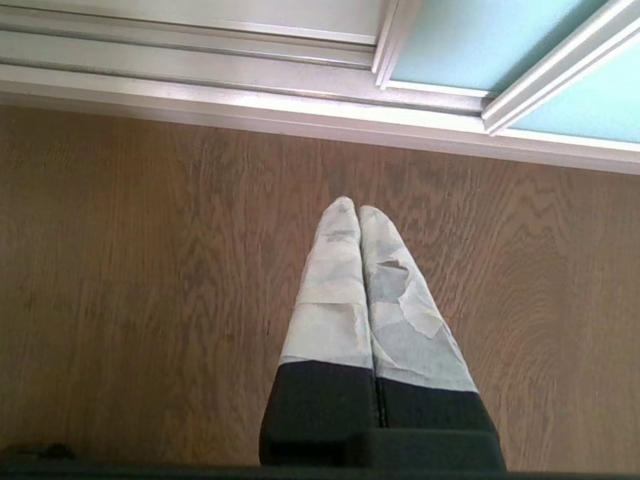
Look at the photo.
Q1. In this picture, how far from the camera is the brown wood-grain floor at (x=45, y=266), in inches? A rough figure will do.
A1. 23 in.

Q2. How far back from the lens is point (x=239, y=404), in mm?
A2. 599 mm.

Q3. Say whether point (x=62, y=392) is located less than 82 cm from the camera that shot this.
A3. Yes.

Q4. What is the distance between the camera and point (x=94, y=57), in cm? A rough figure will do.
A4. 53 cm.

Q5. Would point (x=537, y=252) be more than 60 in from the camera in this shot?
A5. No.

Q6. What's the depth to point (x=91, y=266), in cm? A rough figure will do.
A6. 59 cm.

